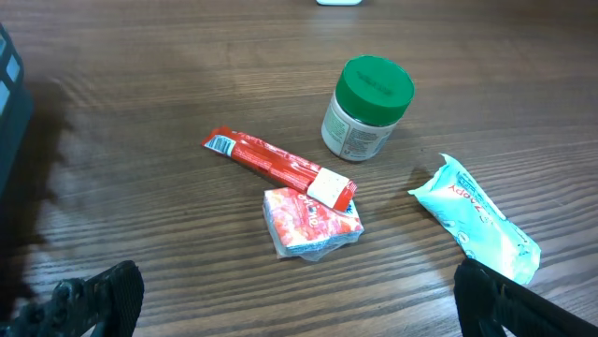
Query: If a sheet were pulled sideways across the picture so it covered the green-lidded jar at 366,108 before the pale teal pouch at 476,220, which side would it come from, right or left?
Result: Left
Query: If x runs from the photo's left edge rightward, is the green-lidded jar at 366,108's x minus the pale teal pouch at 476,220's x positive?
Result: No
